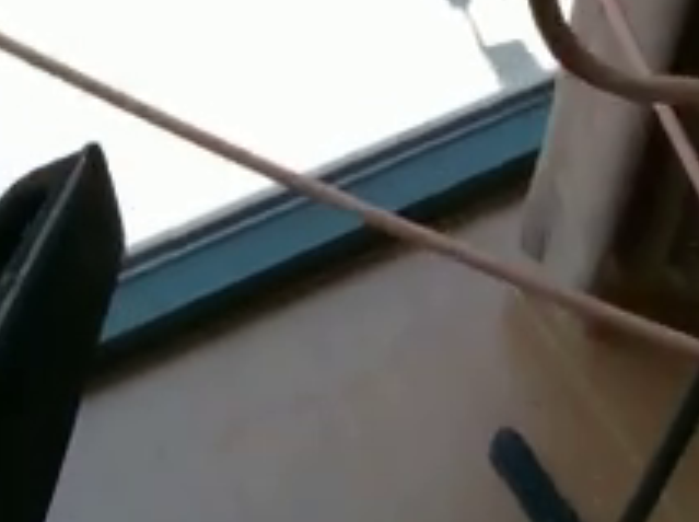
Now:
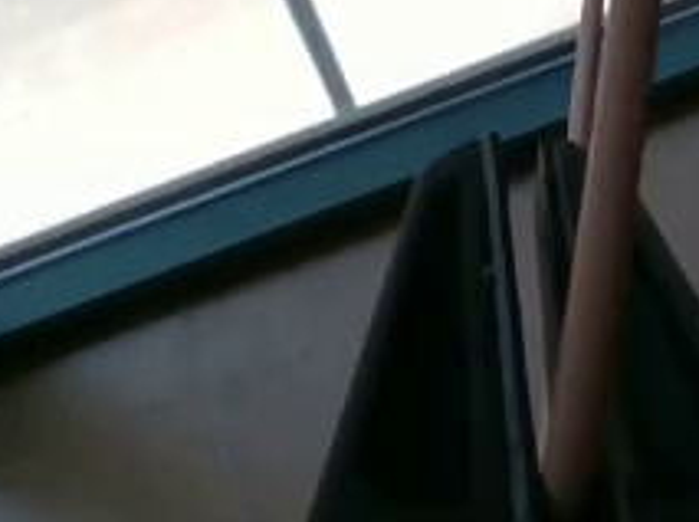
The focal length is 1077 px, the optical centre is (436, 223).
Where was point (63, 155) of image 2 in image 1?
out of view
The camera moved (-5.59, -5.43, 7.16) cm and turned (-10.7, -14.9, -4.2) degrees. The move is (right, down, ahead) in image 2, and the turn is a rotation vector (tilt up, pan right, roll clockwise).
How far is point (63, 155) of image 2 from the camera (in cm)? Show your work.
Match in image 1: out of view, so can't triangulate
Estimated depth ~ 136.3 cm
